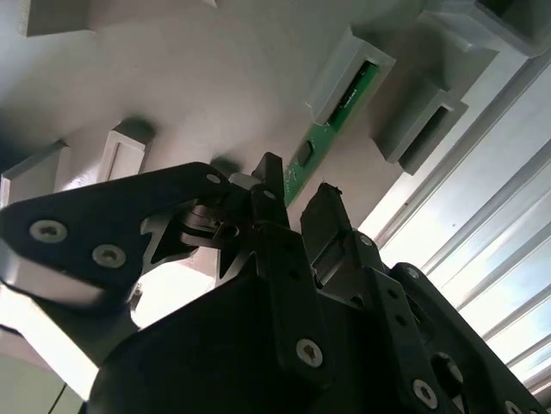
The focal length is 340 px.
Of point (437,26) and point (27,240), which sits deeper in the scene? Point (437,26)
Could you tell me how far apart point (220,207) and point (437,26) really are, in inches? About 4.6 in
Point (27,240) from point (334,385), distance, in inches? About 2.6 in
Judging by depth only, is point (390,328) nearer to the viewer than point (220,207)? Yes
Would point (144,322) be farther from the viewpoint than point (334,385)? Yes
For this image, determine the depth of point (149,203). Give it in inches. About 3.6 in
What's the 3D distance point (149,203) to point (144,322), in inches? About 7.8 in
